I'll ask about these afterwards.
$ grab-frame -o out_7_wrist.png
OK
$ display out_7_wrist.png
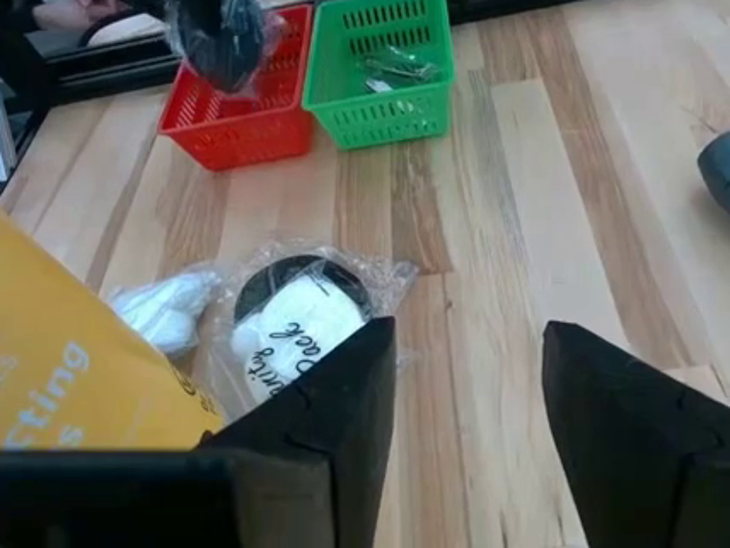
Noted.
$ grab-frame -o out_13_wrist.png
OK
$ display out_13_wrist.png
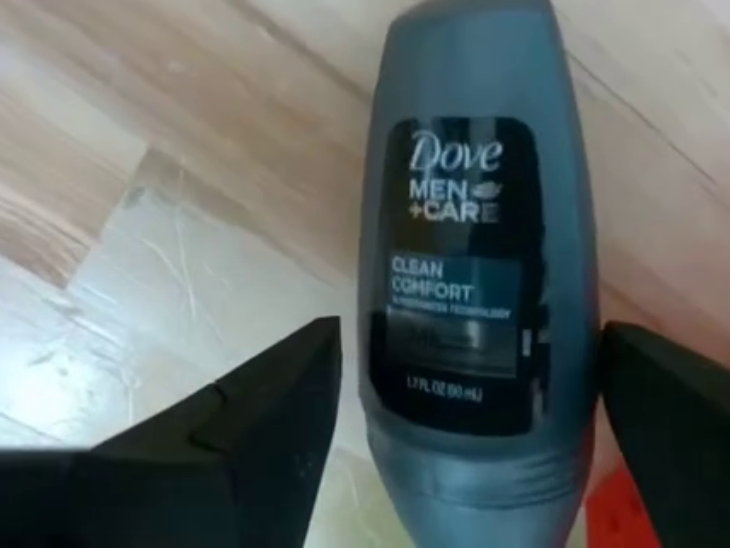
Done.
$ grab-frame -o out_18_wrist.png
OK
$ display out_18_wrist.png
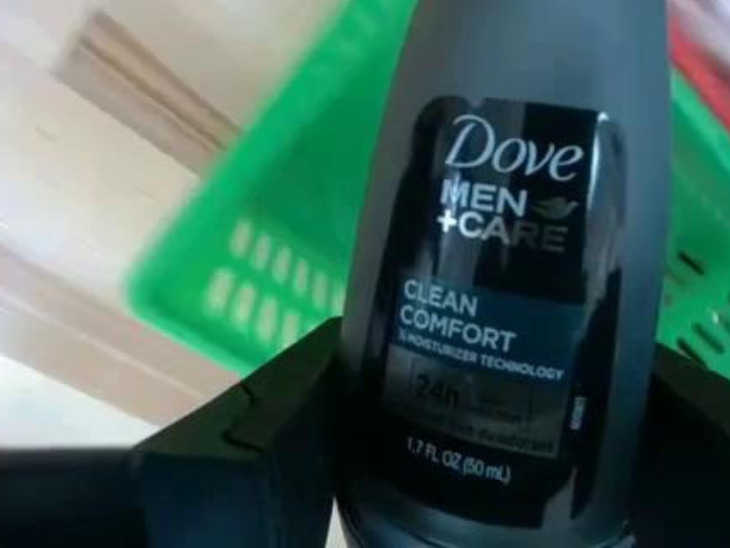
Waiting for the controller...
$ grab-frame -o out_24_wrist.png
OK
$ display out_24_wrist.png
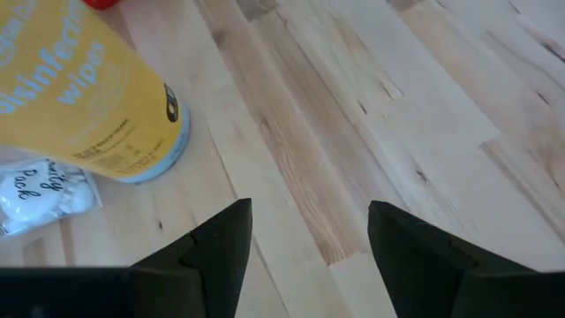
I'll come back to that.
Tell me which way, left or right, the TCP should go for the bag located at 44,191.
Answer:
left
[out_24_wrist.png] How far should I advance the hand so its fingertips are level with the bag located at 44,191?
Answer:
142 millimeters
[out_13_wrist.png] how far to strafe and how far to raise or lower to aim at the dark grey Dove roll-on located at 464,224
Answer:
left by 3 millimeters, then up by 27 millimeters
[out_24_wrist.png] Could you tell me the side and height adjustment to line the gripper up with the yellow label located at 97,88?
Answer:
left by 128 millimeters, then up by 35 millimeters
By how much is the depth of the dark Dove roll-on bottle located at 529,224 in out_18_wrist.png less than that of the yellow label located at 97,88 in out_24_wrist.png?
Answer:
115 millimeters
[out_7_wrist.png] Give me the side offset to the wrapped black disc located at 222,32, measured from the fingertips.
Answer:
left by 146 millimeters
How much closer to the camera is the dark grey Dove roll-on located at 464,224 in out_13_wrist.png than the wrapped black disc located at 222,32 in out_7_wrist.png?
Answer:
293 millimeters
